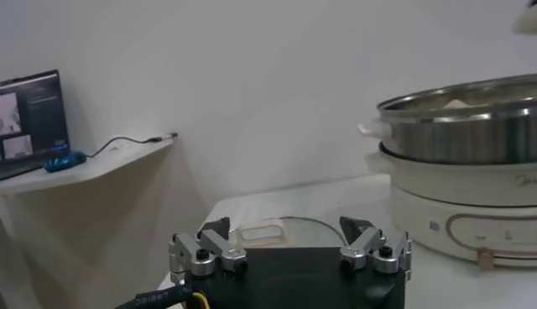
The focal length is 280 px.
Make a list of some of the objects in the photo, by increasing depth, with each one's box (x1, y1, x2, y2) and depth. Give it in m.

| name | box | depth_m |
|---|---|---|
| stainless steel steamer pot | [358, 74, 537, 165] | 0.312 |
| white electric cooker | [366, 150, 537, 268] | 0.342 |
| blue computer mouse | [43, 151, 87, 173] | 0.587 |
| white wall shelf | [0, 139, 174, 196] | 0.618 |
| laptop | [0, 71, 70, 181] | 0.803 |

